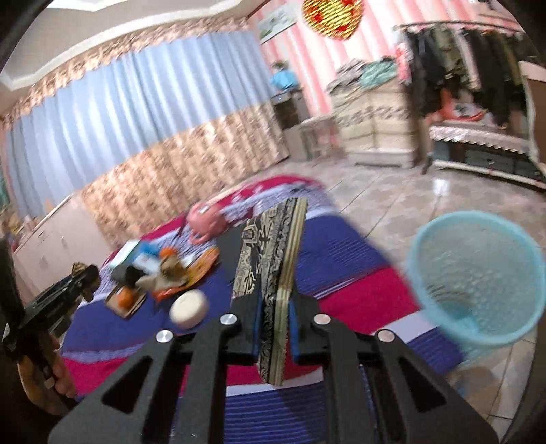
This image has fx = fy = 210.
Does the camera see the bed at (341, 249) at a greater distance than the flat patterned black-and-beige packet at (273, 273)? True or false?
true

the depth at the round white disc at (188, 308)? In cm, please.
roughly 25 cm

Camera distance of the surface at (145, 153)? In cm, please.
roughly 199 cm

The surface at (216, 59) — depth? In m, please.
roughly 2.13 m

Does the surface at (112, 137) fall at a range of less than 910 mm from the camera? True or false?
false

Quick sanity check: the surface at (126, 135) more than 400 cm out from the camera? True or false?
false

